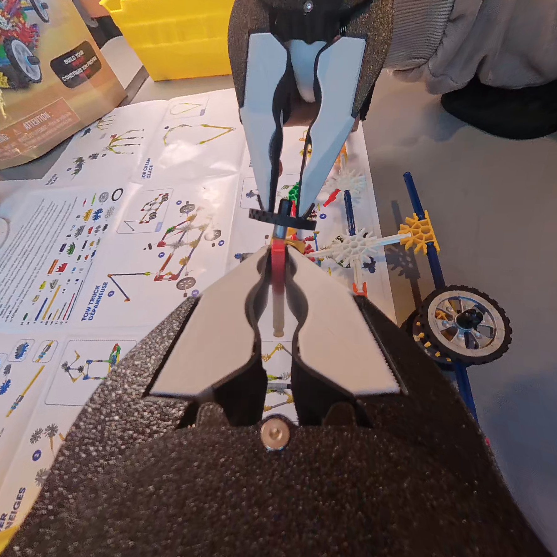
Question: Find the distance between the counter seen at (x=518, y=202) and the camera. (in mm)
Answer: Roughly 221 mm.

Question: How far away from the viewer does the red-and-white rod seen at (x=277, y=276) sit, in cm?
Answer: Roughly 12.6 cm.

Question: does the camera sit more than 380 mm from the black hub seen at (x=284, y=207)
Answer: No.

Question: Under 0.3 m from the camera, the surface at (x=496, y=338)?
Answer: Yes.

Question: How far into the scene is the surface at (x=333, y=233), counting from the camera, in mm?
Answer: Roughly 239 mm.

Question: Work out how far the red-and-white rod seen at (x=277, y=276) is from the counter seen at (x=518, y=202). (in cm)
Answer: Roughly 24.5 cm.

